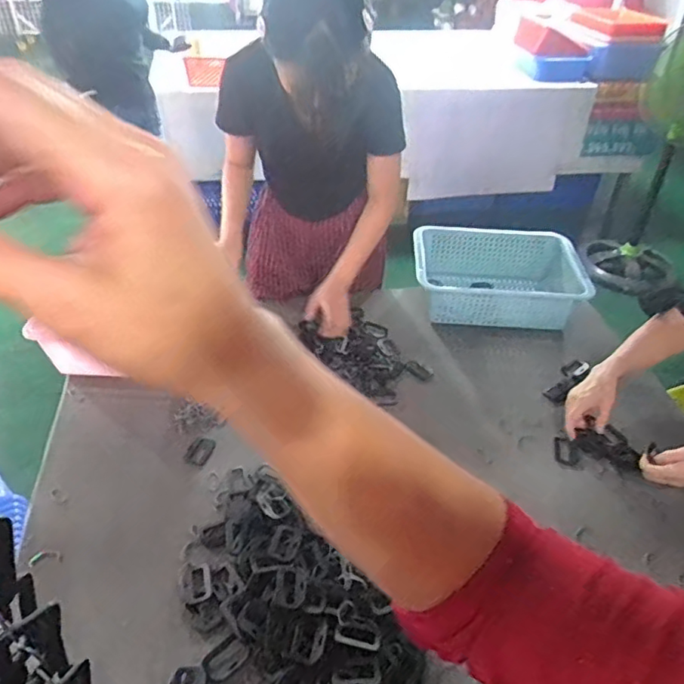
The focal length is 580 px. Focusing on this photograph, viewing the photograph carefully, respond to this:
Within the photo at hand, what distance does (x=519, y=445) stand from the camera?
105.5 cm

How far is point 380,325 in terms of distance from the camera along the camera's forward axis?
1.315 m

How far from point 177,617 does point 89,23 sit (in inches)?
71.12

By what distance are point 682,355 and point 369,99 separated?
0.790 m

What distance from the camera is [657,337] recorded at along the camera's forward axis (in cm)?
115.3

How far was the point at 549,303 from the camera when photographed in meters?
1.256

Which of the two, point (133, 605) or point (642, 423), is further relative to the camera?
point (642, 423)

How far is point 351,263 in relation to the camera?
1.252 meters

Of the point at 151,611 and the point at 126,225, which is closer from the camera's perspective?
the point at 126,225

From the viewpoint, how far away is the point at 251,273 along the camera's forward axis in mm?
1359

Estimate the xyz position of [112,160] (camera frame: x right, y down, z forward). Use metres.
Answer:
(-0.063, -0.050, 0.158)

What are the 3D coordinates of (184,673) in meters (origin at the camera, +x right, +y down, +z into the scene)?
(-0.199, 0.420, 0.728)

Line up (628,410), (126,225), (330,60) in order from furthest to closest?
(628,410)
(330,60)
(126,225)

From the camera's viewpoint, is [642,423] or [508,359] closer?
[642,423]

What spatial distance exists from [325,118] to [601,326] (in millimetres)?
762

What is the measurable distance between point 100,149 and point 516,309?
121.7cm

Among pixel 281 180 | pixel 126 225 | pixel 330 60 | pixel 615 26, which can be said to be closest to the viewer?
pixel 126 225

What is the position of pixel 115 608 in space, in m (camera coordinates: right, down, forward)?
(-0.313, 0.369, 0.798)

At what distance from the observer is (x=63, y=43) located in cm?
186.6

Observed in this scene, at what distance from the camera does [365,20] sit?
2.791ft

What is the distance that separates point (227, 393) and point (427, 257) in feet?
4.355

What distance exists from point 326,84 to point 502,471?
73.1cm

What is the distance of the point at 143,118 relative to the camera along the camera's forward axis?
2.002 meters
